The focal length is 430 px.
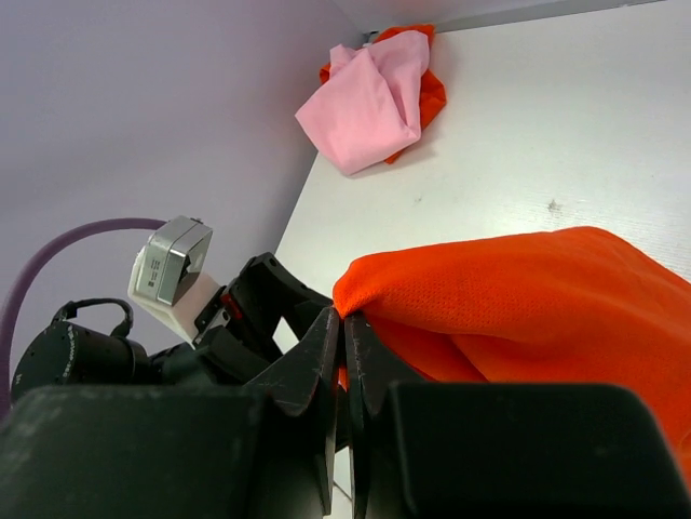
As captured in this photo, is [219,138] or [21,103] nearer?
[21,103]

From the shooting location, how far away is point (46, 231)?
2.043 feet

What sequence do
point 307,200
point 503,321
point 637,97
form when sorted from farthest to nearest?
point 307,200 > point 637,97 > point 503,321

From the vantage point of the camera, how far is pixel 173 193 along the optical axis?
2.396 ft

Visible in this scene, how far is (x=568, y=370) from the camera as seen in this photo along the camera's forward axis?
0.17 meters

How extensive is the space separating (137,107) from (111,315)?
1.134 ft

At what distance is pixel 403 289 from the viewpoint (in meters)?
0.15

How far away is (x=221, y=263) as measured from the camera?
82.6 centimetres

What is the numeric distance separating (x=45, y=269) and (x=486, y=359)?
688 mm

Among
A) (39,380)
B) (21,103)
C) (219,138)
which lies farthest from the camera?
(219,138)

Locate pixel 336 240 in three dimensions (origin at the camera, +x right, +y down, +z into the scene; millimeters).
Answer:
(-9, -29, 729)

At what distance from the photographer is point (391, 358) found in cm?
9.4

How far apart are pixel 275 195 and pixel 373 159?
25.5 cm

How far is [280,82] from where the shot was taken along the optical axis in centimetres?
80.1

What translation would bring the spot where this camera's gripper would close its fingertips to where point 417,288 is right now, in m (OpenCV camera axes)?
(0.027, -0.010, 0.003)

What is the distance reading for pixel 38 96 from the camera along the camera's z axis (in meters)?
0.57

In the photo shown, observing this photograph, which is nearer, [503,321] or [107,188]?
[503,321]

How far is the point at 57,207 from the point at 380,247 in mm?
485

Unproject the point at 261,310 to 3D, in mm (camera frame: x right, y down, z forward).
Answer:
(-58, 39, 310)

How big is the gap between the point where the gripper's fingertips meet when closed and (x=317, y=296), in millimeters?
185

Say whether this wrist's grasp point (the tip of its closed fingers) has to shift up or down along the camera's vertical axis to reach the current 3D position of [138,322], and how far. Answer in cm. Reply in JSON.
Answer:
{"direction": "down", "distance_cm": 9.5}

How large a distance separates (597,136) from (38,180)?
2.405 feet

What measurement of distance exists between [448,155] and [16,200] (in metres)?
0.61

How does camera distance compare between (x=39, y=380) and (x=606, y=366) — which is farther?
(x=39, y=380)

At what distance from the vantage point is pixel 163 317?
10.15 inches

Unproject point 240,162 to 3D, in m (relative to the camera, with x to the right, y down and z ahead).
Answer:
(-0.190, -0.177, 0.794)

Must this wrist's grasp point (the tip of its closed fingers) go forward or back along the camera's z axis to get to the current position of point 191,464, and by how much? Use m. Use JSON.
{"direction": "back", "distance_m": 0.114}
